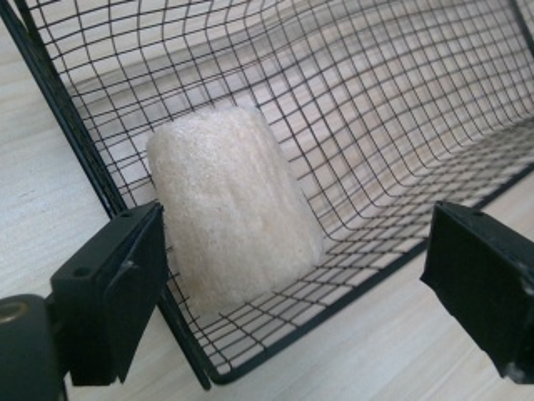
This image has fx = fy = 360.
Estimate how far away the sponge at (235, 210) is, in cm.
14.2
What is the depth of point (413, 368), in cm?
23.1
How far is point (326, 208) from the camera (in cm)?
22.5
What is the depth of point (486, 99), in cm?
28.4
